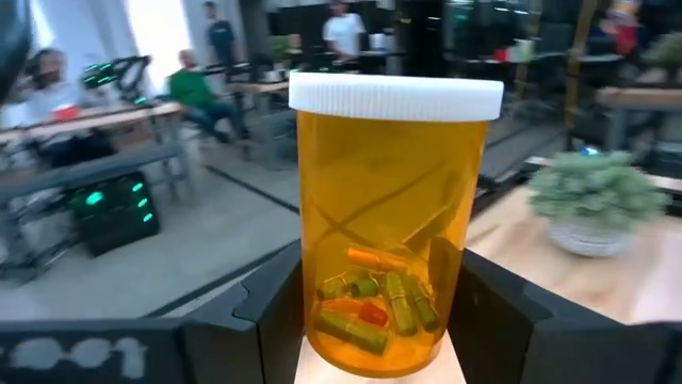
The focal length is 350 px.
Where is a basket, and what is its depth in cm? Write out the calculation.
Location: (583, 240)
Endpoints: (549, 231), (627, 249)
Span in the image = sqrt((627 - 549)^2 + (249 - 231)^2) = 80 px
Physical span: about 11.5 cm
Depth = focal length * physical span / span in the image = 350 * 11.5 / 80 = 50.3 cm
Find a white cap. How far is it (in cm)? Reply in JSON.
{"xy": [358, 96], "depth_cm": 6.9}
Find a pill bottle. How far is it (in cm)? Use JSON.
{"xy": [391, 128], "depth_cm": 7.0}
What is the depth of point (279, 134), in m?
3.723
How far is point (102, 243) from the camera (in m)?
2.450
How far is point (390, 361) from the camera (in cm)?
8.6
